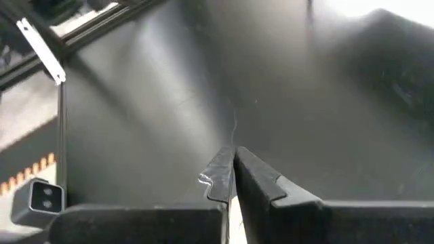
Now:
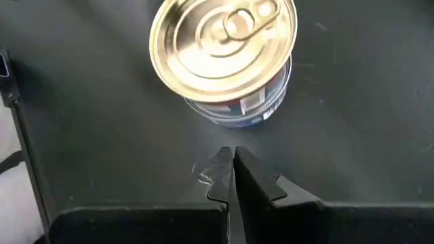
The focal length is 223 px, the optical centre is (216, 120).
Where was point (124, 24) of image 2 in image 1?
[174, 176]
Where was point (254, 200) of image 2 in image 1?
on the gripper
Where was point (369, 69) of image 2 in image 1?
out of view
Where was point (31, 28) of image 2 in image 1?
[92, 164]
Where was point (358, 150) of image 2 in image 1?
out of view
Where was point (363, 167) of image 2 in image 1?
out of view
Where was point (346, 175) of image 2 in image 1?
out of view
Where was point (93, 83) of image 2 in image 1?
hidden
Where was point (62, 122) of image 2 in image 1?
out of view
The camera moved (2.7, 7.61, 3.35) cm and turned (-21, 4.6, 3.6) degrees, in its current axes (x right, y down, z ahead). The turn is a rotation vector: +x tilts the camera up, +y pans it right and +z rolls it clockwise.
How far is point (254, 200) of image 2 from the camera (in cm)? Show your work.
Same point in image 1: it moves with the camera, so can't triangulate
Estimated depth ≈ 7.2 cm
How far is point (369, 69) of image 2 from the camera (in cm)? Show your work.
Same point in image 1: out of view, so can't triangulate
Estimated depth ≈ 16.1 cm
